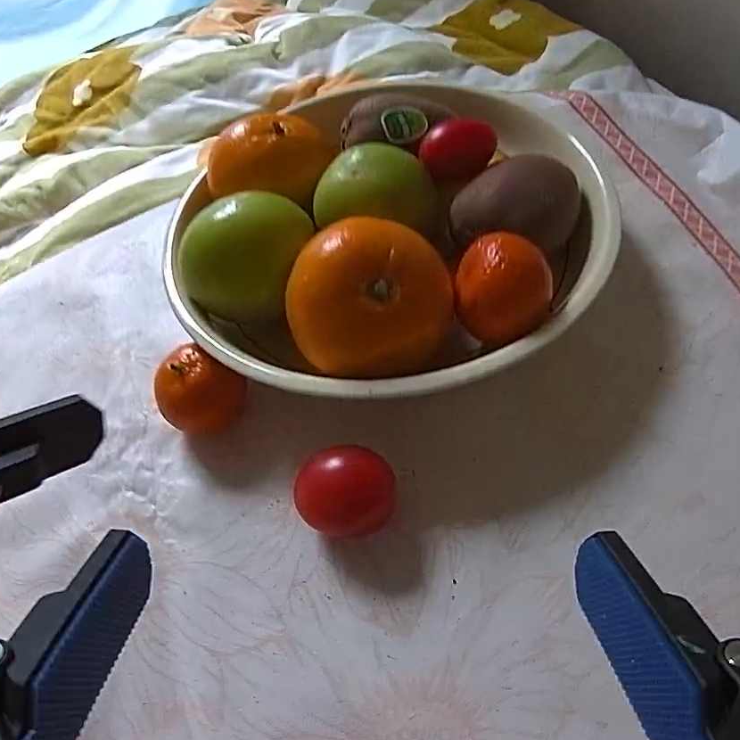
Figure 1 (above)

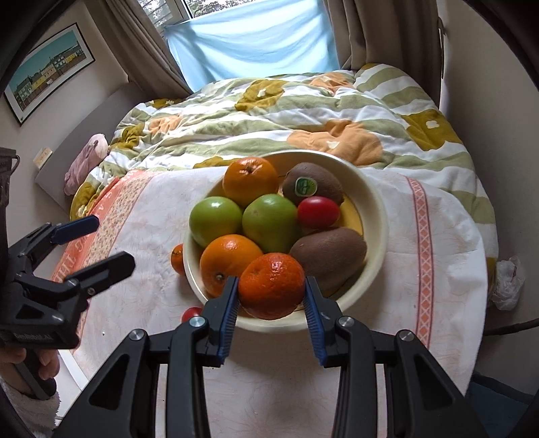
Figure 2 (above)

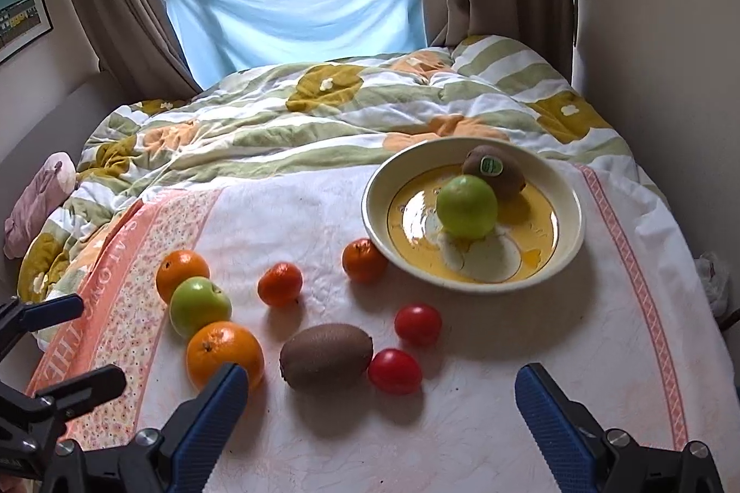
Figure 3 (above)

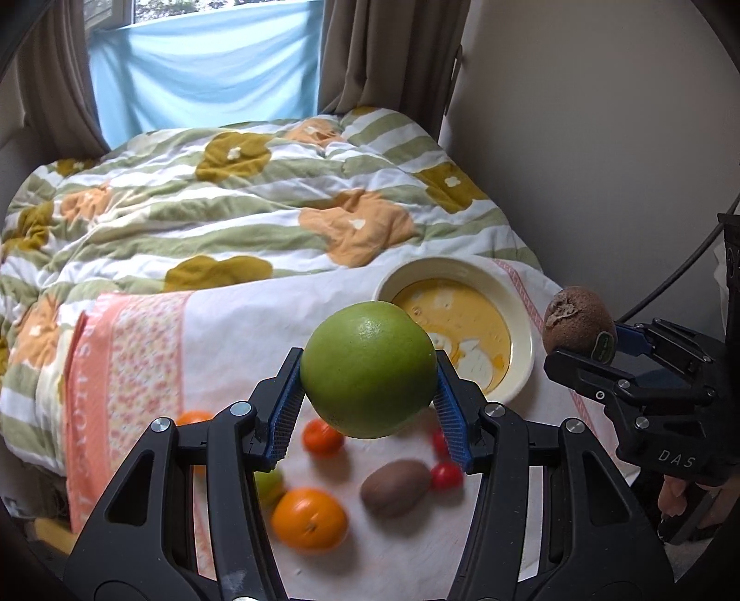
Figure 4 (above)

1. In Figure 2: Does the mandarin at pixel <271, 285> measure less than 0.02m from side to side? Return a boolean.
False
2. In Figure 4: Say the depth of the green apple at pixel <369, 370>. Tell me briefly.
Roughly 0.083m.
